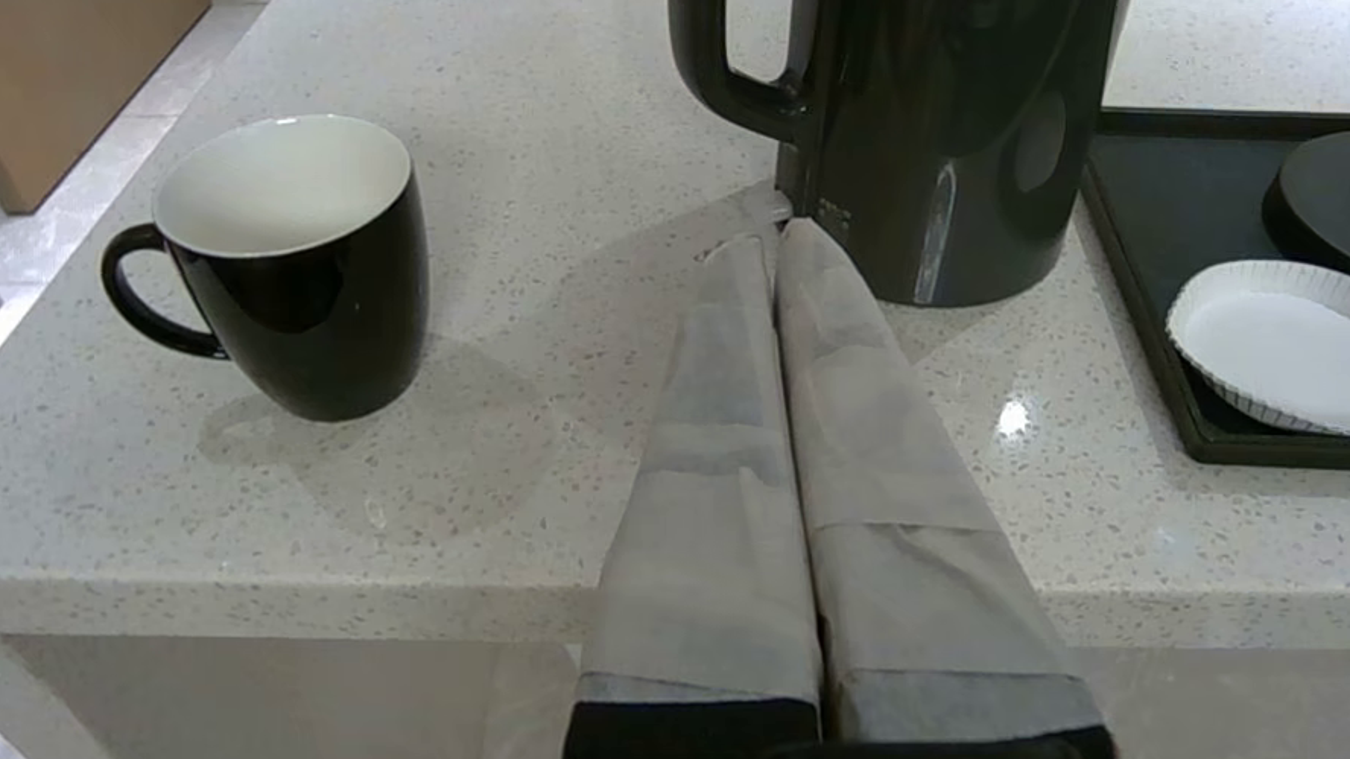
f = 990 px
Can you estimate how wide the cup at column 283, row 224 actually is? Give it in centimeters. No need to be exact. 10 centimeters.
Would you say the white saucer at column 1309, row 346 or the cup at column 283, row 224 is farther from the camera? The white saucer.
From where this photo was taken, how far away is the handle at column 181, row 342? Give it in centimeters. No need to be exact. 36 centimeters.
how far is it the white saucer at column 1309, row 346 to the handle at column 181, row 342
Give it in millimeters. 450 millimeters.
